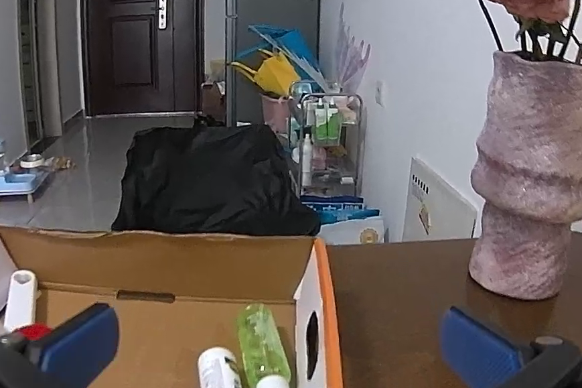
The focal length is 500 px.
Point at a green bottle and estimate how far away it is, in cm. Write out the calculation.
Position in the image: (266, 368)
Opposite edges: (245, 375), (287, 361)
Size in pixels = √((287 - 245)² + (375 - 361)²) = 44 px
True size ≈ 3.2 cm
Depth = focal length × true size / size in pixels = 500 × 3.2 / 44 = 36.4 cm
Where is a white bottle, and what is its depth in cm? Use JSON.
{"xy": [218, 374], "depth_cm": 33.2}
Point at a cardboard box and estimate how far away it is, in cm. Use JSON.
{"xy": [177, 295], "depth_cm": 47.1}
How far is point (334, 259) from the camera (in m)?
0.564
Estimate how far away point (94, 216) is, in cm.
249.3
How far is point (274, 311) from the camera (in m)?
0.458
